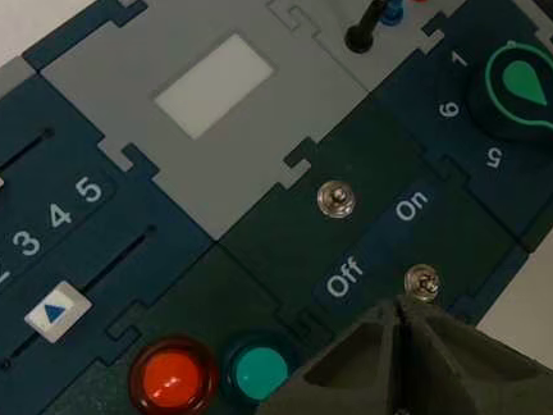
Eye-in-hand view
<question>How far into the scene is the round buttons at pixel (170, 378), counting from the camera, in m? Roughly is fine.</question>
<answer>0.21 m or so.</answer>
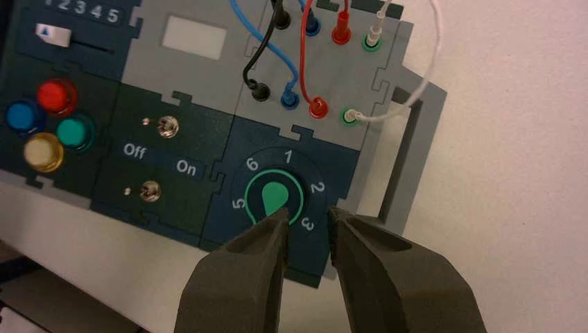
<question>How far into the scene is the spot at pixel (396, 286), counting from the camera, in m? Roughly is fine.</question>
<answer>0.07 m or so.</answer>
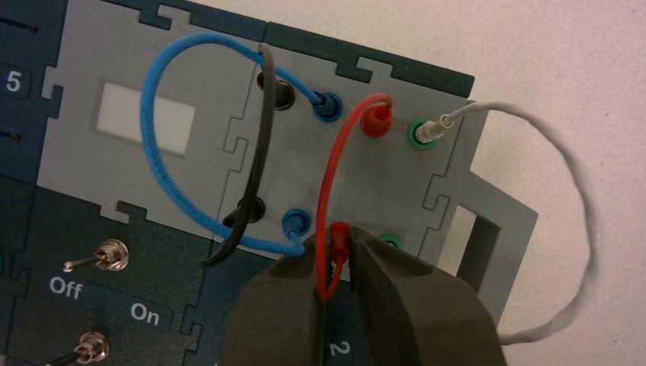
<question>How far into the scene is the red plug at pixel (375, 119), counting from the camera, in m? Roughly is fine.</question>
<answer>0.14 m or so.</answer>
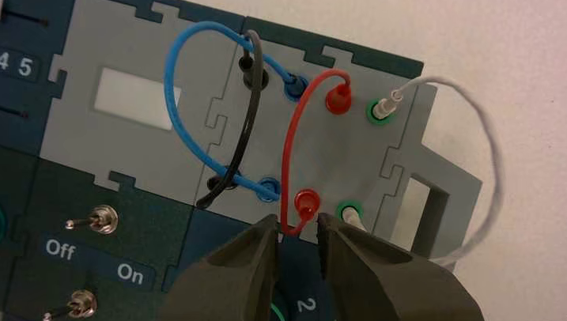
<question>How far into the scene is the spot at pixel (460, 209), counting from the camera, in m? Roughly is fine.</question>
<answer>0.18 m or so.</answer>
